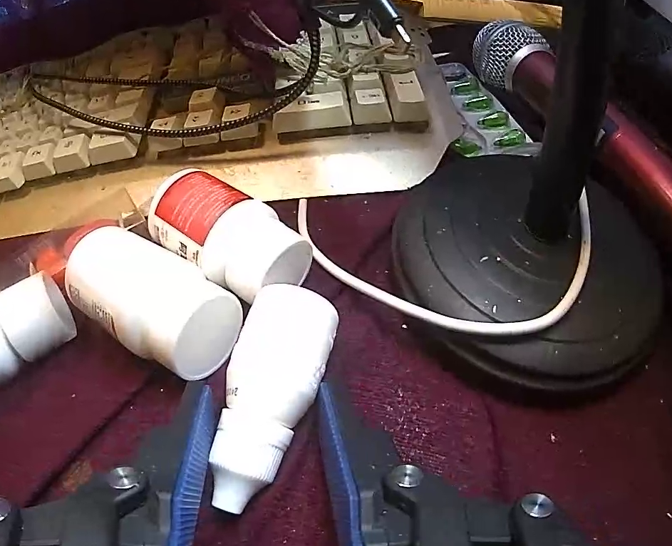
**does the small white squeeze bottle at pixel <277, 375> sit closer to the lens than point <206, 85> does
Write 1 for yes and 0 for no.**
1

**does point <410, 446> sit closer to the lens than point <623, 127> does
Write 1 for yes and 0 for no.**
1

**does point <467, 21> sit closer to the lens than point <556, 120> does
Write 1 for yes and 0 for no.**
0

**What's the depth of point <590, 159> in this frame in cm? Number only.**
11.3

